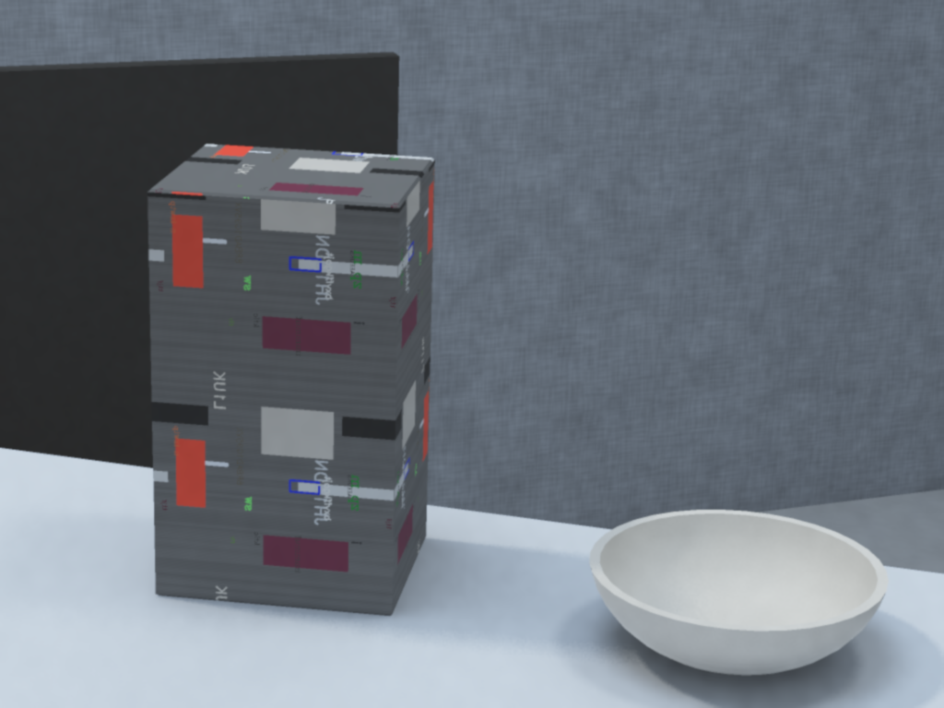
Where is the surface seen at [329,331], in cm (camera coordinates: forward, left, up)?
(60.2, 4.0, 0.6)

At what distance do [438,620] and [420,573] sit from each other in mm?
34

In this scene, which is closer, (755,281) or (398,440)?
(398,440)

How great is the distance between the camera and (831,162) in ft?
11.402

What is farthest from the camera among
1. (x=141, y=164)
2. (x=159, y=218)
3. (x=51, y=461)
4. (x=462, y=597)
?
(x=141, y=164)

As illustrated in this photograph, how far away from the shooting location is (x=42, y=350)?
1008 millimetres

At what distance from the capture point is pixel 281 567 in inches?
24.68

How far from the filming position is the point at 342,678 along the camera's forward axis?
1.931 feet

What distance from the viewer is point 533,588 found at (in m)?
0.649

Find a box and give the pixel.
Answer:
(290, 375)

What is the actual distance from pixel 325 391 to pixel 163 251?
0.060 meters

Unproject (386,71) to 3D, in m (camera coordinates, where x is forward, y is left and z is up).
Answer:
(1.025, 0.041, 0.135)

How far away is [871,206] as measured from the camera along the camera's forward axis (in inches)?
138.91

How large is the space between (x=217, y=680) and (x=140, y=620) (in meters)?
0.045

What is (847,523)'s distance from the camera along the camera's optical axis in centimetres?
359.8

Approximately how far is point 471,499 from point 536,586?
2784 mm

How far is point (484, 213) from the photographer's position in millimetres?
3285

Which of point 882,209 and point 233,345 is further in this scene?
point 882,209
